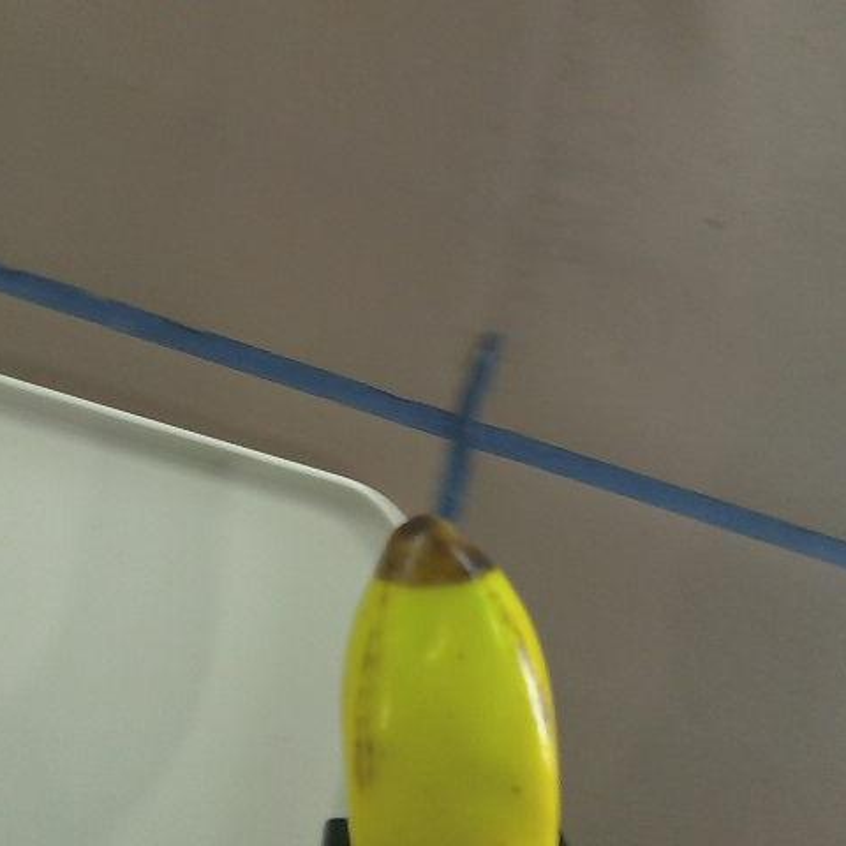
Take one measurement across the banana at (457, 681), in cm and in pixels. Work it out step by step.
Real size ≈ 3.9 cm
Edge pixels: (344, 681), (549, 681)
Apparent size = 549 - 344 = 205 px
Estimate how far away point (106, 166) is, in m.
0.297
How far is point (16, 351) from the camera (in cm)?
28.5
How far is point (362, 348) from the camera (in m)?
0.306
